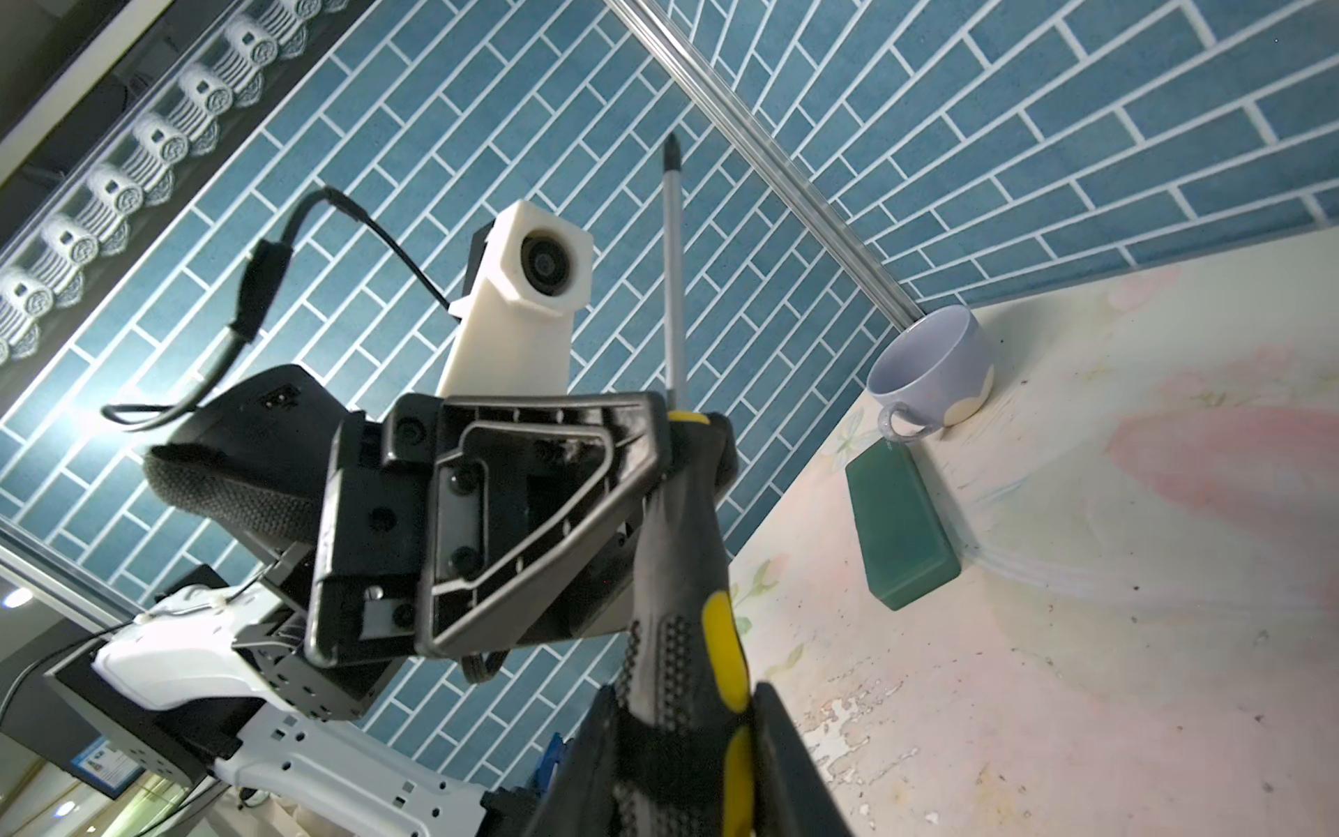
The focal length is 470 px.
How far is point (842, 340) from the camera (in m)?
0.761
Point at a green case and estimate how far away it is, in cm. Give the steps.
Position in the image: (909, 556)
Endpoints: (859, 538), (932, 505)
Size in pixels = √((932 - 859)² + (538 - 505)²) = 80 px
Real size ≈ 7.1 cm
Distance = focal length · real size / size in pixels = 470 · 7.1 / 80 = 41.7 cm
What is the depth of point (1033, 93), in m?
0.404
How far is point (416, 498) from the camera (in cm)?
13.1
